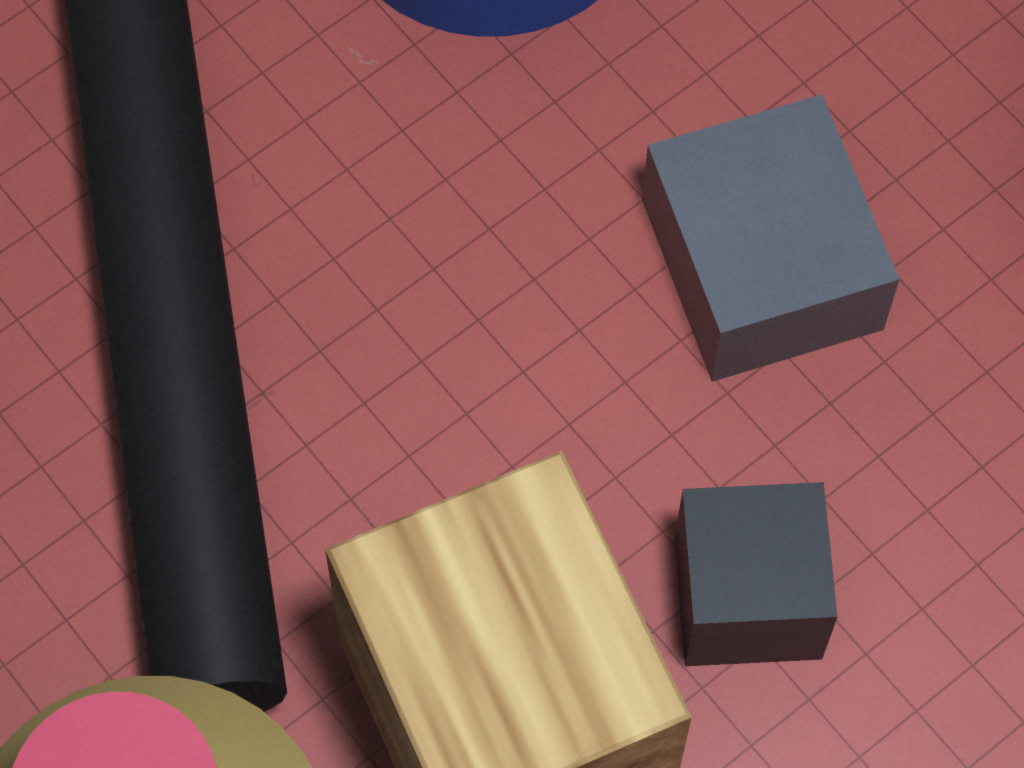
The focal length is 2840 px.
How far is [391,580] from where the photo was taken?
19.28 inches

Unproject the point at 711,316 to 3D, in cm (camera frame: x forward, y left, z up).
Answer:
(54.7, -3.8, 1.3)

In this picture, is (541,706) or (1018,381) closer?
(541,706)

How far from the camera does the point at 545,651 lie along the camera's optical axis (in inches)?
19.09

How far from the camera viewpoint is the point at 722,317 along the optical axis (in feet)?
1.79

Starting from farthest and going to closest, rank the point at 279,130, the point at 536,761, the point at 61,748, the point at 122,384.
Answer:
the point at 279,130, the point at 122,384, the point at 536,761, the point at 61,748

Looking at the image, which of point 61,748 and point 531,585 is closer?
point 61,748

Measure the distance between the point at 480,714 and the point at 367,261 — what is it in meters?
0.13

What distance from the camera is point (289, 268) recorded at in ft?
1.89

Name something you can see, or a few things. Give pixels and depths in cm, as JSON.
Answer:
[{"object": "block", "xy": [754, 574], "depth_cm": 52.2}]

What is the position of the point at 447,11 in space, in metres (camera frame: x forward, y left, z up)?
(0.588, 0.013, 0.077)

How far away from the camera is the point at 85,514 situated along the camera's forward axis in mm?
554

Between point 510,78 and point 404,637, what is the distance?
15.2 cm

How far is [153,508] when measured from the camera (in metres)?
0.53

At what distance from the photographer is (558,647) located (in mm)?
485

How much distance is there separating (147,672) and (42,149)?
0.12 m

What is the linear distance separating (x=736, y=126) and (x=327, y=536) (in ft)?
0.37

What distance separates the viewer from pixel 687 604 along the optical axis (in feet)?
1.74
